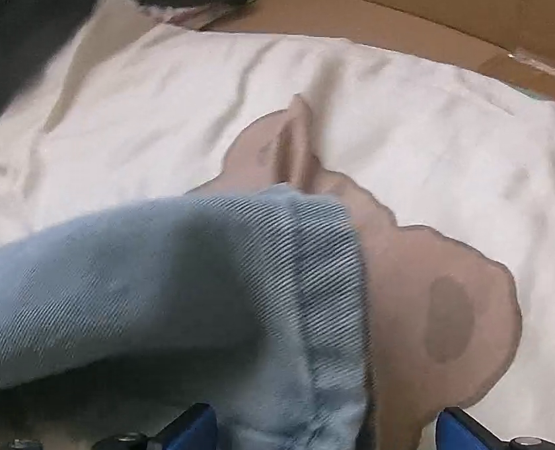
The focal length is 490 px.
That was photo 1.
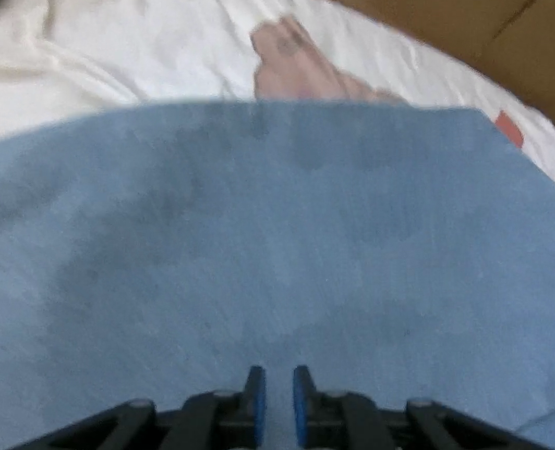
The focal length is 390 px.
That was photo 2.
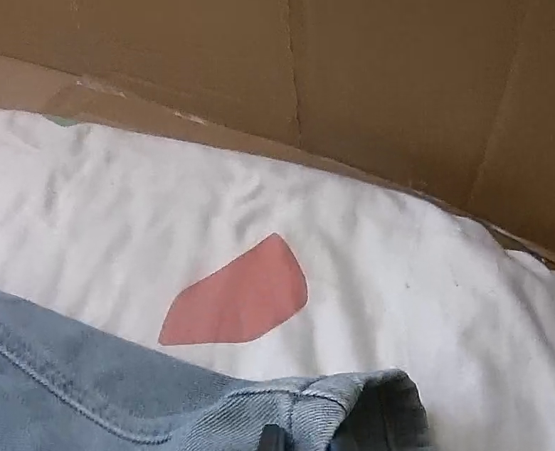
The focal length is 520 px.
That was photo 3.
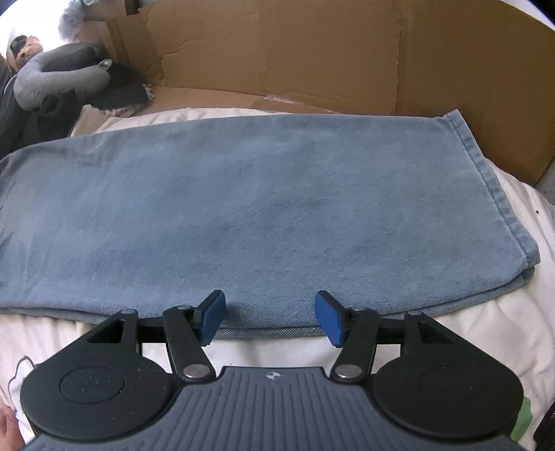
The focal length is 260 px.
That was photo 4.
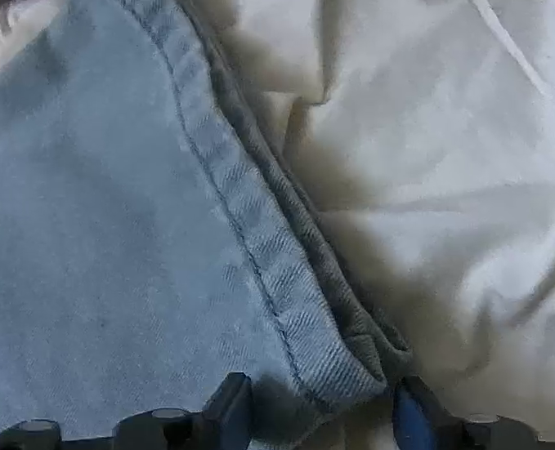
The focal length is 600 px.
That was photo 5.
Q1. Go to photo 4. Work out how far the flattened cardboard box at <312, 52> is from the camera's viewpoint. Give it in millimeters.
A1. 287 mm

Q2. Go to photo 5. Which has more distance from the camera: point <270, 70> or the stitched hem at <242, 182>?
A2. point <270, 70>

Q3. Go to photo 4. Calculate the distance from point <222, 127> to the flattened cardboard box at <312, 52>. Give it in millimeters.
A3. 166 mm

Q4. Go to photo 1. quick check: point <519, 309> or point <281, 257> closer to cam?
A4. point <281, 257>

